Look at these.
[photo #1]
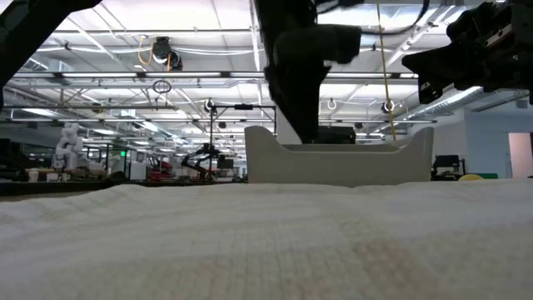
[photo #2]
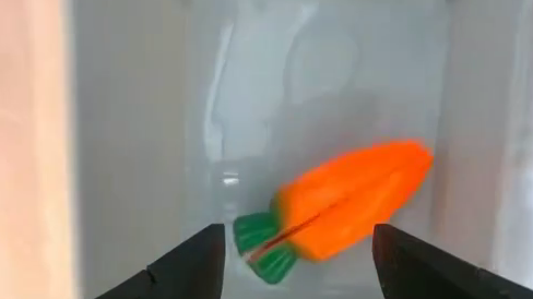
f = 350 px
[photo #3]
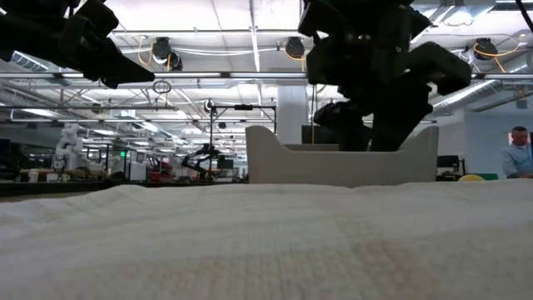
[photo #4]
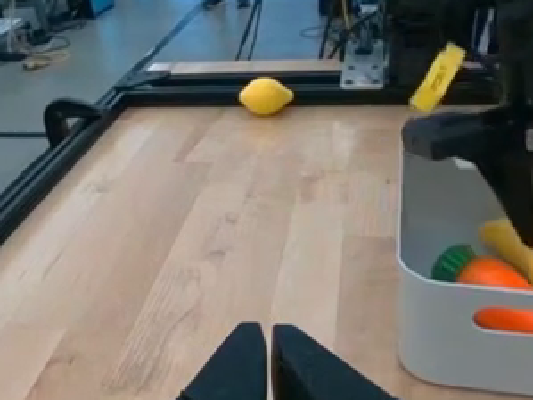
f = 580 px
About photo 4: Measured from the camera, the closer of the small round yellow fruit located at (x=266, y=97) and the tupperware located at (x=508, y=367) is the tupperware.
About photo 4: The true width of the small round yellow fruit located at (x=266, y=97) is 51 mm.
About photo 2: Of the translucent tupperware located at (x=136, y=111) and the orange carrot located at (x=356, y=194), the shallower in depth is the orange carrot.
